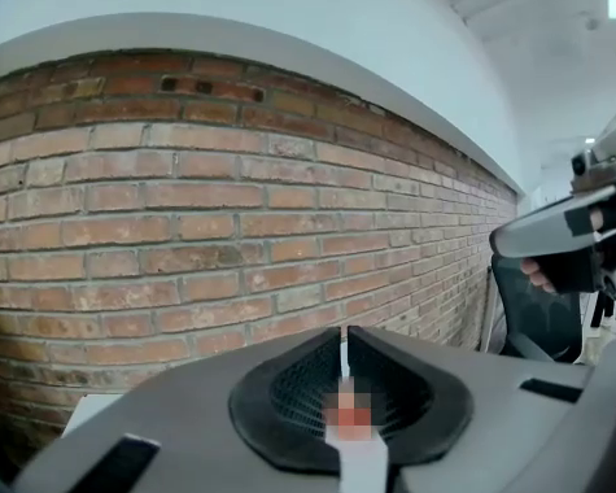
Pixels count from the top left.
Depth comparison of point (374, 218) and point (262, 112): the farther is point (374, 218).
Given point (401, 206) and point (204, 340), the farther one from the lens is point (401, 206).
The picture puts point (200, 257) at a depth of 360 millimeters.
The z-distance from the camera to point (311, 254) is 457 millimeters.
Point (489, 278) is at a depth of 1049 millimeters.
